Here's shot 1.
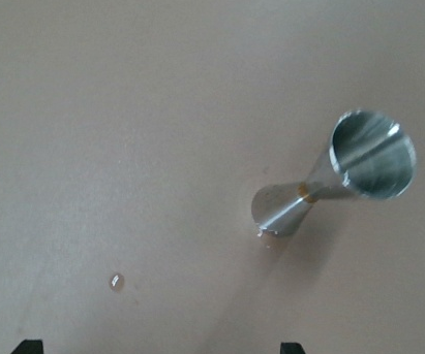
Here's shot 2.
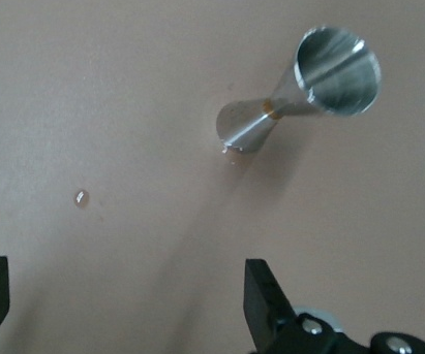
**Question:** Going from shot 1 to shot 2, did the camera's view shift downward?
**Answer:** yes

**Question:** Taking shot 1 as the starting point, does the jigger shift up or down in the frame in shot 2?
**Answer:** up

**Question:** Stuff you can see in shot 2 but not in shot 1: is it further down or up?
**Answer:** down

